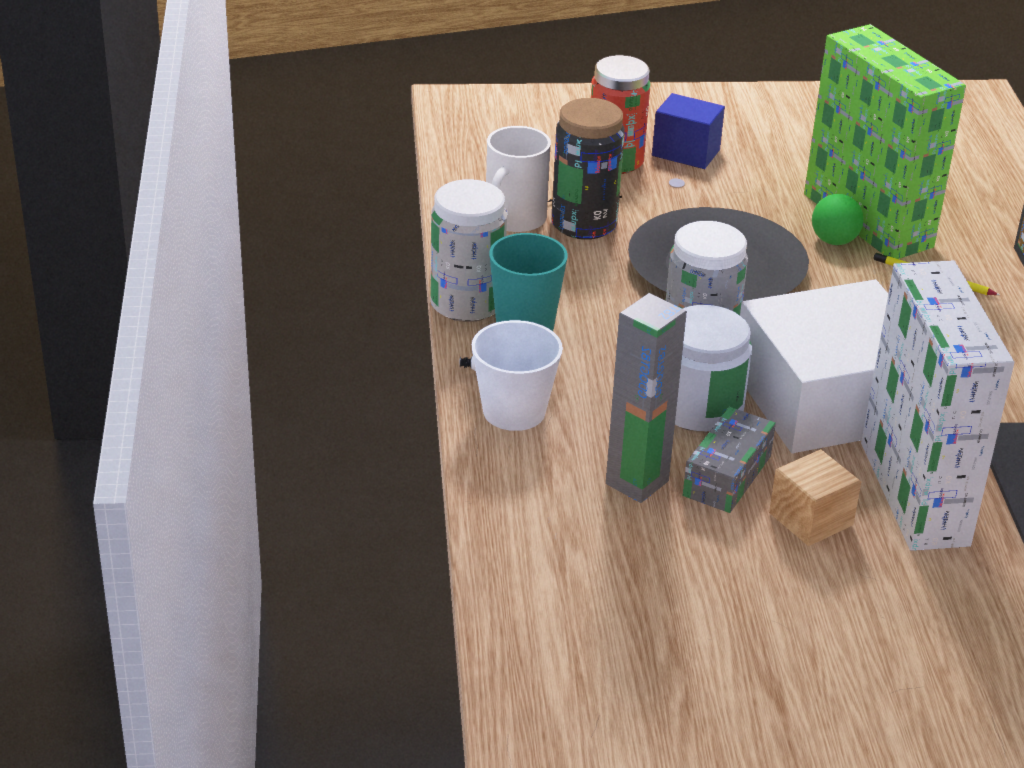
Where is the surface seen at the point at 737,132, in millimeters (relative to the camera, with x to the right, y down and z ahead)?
(275, -306, 2313)

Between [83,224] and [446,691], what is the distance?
2.965 ft

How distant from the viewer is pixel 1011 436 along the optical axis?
6.000 feet

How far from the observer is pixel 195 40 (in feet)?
6.00

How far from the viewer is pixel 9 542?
9.647 feet

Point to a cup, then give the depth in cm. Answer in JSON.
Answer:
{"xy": [523, 388], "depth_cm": 178.5}

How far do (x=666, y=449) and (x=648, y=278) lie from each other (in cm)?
32.6

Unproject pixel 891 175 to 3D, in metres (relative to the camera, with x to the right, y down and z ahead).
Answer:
(0.410, -0.225, 2.048)

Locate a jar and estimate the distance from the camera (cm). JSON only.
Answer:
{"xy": [712, 366], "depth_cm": 178.4}

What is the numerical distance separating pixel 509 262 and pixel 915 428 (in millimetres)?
465

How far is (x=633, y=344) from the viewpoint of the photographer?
1656 millimetres

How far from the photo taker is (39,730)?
103.63 inches

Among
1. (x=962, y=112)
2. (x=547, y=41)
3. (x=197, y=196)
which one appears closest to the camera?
(x=197, y=196)

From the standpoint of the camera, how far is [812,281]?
6.737 feet

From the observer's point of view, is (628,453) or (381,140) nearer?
(628,453)

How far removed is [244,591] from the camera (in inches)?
95.93

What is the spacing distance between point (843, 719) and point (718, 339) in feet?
1.34

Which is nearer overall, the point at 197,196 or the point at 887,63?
the point at 197,196

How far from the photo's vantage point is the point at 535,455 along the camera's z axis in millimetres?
1797
